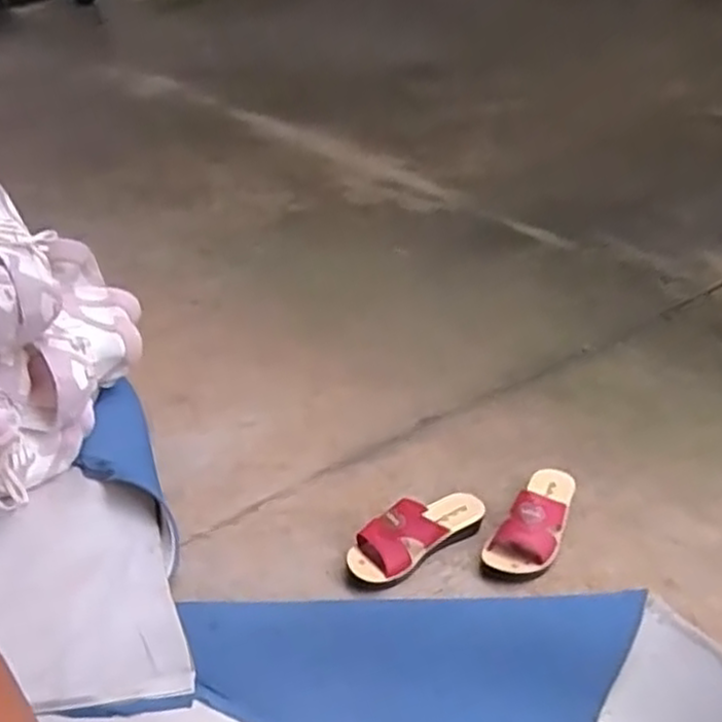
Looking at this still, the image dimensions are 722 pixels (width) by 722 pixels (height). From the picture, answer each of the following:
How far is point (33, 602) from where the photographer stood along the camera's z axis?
94.1 centimetres

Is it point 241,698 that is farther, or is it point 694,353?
point 694,353

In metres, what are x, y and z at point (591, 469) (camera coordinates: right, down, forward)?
(0.347, 0.177, 1.211)

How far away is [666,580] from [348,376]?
665 millimetres

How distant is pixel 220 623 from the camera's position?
929 mm

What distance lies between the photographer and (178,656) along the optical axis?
2.942ft

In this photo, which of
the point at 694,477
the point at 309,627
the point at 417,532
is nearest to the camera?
the point at 309,627

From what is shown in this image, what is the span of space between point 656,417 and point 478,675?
1.966 feet

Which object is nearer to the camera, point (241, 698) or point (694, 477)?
point (241, 698)

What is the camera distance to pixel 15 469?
1.123 metres

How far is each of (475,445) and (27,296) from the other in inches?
28.56

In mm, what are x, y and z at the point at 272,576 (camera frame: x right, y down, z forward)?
(-124, 301, 1017)

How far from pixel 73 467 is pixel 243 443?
286 millimetres

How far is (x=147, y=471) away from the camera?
1186mm

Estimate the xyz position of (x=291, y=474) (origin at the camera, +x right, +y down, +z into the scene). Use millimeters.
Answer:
(-115, 189, 1217)

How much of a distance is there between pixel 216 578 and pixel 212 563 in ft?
0.101

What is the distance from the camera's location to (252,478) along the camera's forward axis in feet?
3.959

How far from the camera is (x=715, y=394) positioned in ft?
4.430

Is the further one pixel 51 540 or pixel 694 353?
pixel 694 353

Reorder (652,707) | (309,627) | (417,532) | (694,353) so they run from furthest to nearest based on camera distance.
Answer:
(694,353) → (417,532) → (309,627) → (652,707)

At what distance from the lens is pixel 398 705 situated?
83.9 cm

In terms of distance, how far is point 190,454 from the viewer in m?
1.243

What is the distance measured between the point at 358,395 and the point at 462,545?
0.414 metres
